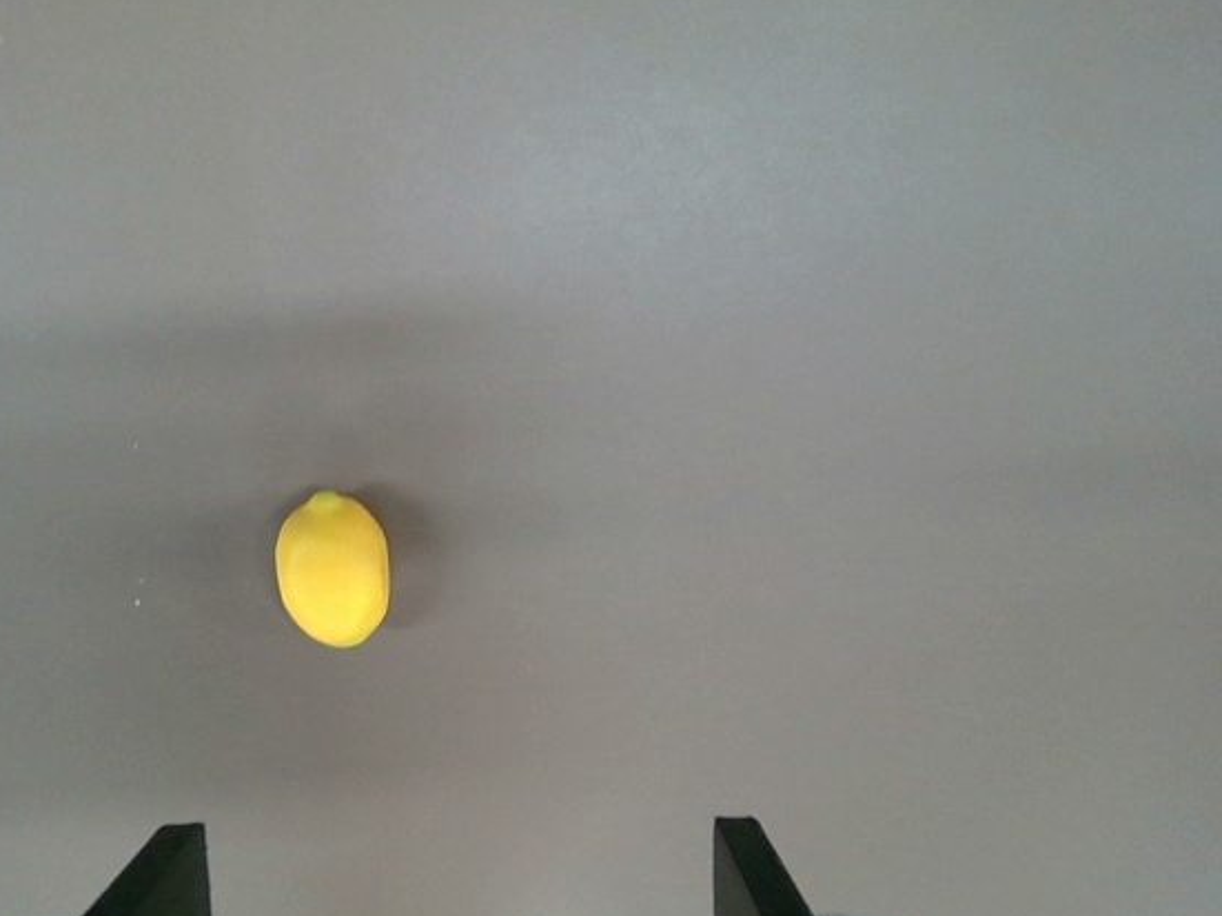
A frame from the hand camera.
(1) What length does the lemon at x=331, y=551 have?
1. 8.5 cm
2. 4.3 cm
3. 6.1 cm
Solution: 1.
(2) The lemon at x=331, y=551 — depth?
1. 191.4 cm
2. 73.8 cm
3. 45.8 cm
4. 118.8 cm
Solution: 3.
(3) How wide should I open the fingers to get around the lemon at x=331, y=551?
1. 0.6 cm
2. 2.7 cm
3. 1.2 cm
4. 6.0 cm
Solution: 4.
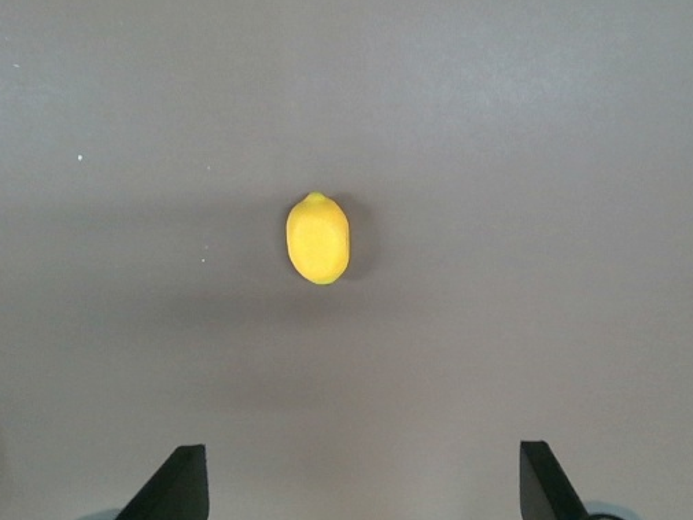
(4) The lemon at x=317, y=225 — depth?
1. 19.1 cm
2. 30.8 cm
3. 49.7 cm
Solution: 3.
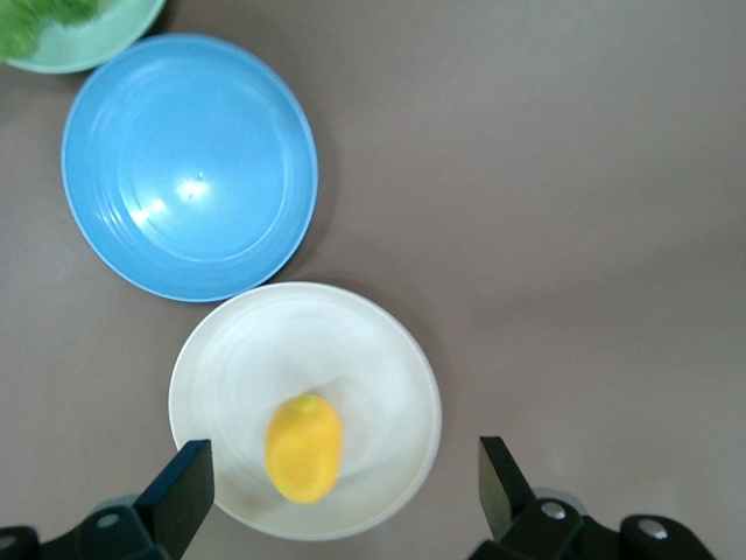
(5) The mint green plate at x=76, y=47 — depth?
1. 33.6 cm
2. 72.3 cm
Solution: 1.
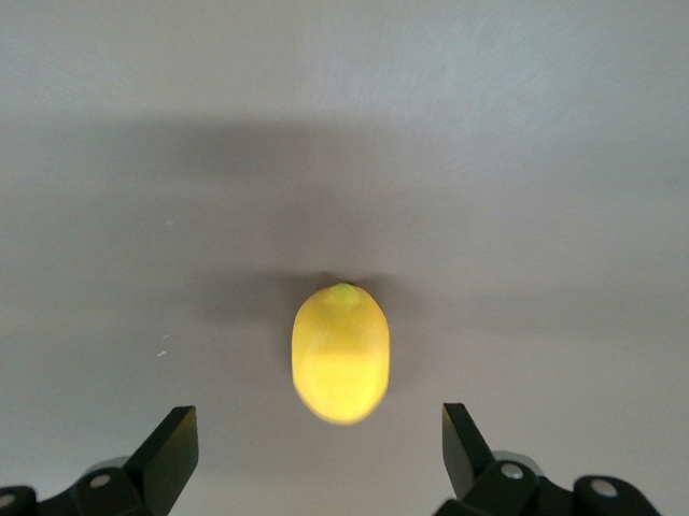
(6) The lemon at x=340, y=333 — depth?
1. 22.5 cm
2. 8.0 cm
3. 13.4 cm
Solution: 1.
